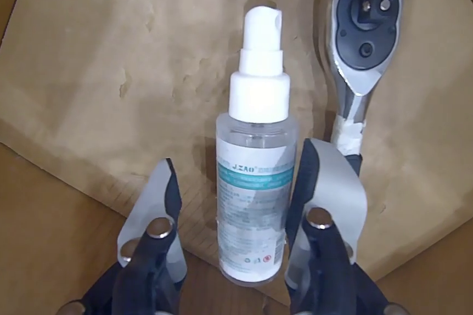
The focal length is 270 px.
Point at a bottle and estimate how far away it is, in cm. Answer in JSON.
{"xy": [257, 136], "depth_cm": 10.4}
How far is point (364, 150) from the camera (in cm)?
15.6
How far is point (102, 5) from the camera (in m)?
0.121
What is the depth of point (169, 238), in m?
0.081
